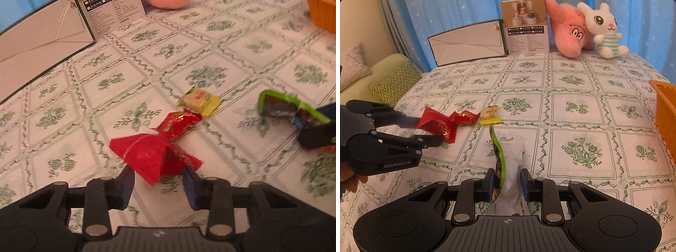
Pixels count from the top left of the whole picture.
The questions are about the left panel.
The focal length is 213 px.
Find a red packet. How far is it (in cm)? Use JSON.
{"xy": [153, 156], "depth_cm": 14.3}
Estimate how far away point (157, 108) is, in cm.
23.9
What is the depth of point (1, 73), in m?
0.34
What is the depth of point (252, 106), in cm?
20.7
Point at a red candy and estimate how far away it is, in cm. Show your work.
Location: (178, 123)
Edges: (169, 112), (184, 133)
Apparent size = √((184 - 169)² + (133 - 112)²) = 26 px
Physical size ≈ 2.6 cm
Depth = focal length × physical size / apparent size = 213 × 2.6 / 26 = 21.3 cm
